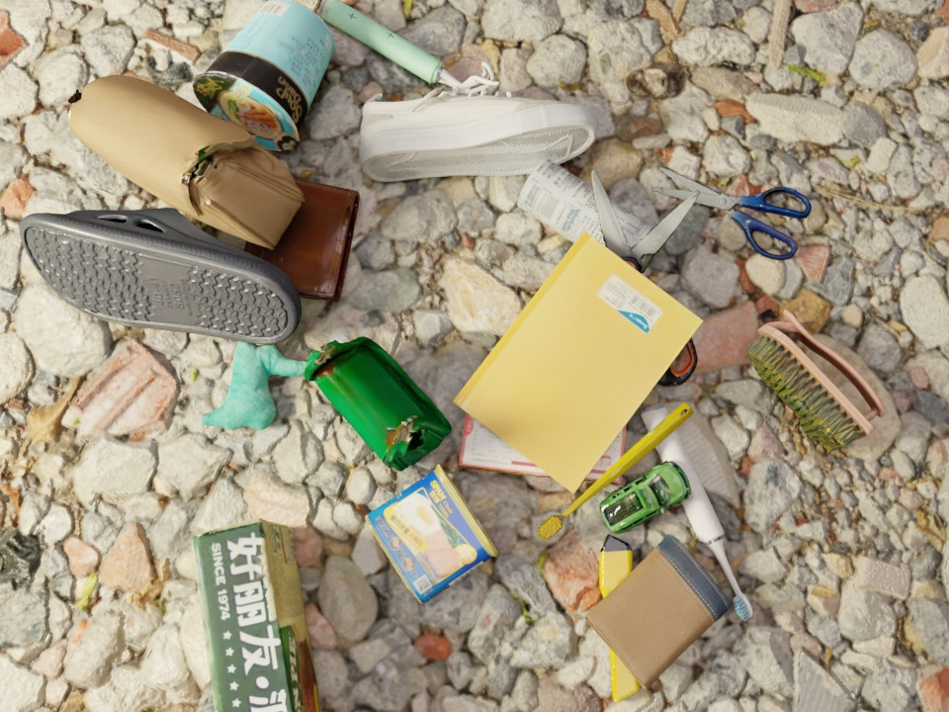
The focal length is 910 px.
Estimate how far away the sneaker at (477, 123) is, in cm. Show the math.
Edge pixels: (360, 127), (596, 115)
Physical span parallel to the image plane ≈ 24.0 cm
Span in pixels = √((596 − 360)² + (127 − 115)²) = 236 px
Depth = focal length × physical span ÷ span in pixels = 910 × 24.0 ÷ 236 = 92.5 cm
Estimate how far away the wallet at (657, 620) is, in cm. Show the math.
Edge pixels: (614, 652), (702, 568)
Physical span parallel to the image plane ≈ 11.3 cm
Span in pixels = √((702 − 614)² + (652 − 568)²) = 122 px
Depth = focal length × physical span ÷ span in pixels = 910 × 11.3 ÷ 122 = 84.3 cm
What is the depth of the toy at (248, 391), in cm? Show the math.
Edge pixels: (270, 344), (230, 429)
Physical span parallel to the image plane ≈ 9.0 cm
Span in pixels = √((270 − 230)² + (429 − 344)²) = 94 px
Depth = focal length × physical span ÷ span in pixels = 910 × 9.0 ÷ 94 = 87.1 cm
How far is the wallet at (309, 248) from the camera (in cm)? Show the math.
Edge pixels: (326, 184), (303, 297)
Physical span parallel to the image plane ≈ 11.4 cm
Span in pixels = √((326 − 303)² + (297 − 184)²) = 115 px
Depth = focal length × physical span ÷ span in pixels = 910 × 11.4 ÷ 115 = 90.2 cm
